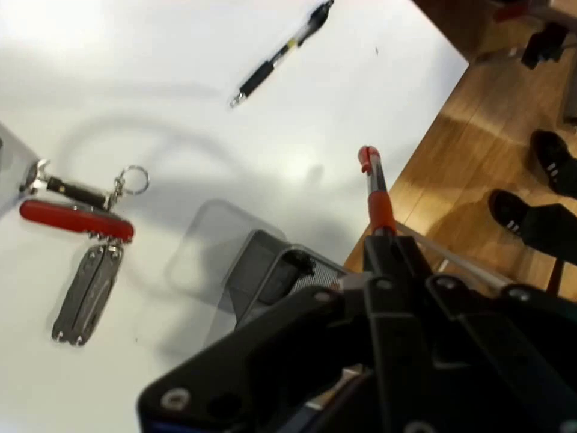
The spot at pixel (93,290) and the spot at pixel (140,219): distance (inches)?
3.0 in

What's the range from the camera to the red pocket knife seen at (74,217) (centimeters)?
39.0 cm

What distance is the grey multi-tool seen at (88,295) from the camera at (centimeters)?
40.8 cm

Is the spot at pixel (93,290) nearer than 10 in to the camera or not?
no

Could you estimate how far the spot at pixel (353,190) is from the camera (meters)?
0.492 m

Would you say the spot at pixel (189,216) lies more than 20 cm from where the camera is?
yes

